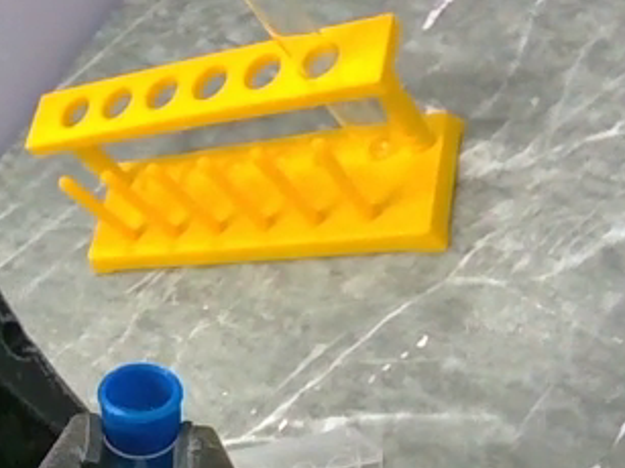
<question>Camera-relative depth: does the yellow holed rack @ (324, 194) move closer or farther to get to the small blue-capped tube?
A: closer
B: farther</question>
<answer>A: closer</answer>
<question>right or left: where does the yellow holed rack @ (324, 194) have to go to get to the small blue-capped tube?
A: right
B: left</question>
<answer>B: left</answer>
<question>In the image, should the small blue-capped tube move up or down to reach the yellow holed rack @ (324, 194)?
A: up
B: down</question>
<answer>A: up</answer>
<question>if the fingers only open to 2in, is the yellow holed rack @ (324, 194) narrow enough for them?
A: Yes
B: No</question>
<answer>B: No</answer>
